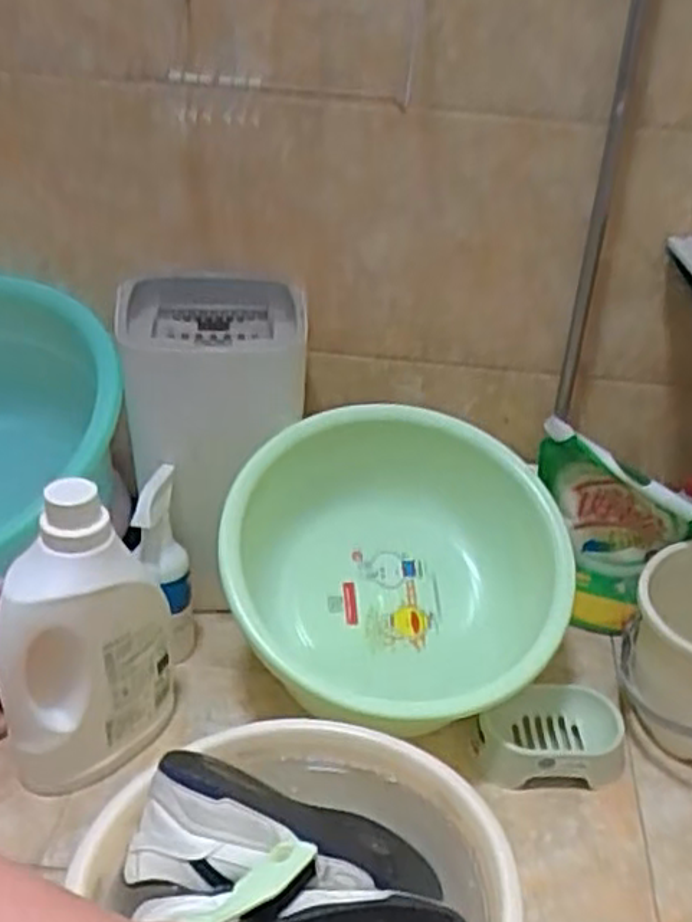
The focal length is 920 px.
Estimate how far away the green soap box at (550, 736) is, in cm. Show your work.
Edges: (475, 736), (624, 736)
True span ≈ 16.6 cm
Apparent span = 624 - 475 = 149 px
Distance = focal length × true span / apparent span = 920 × 16.6 / 149 = 102.5 cm
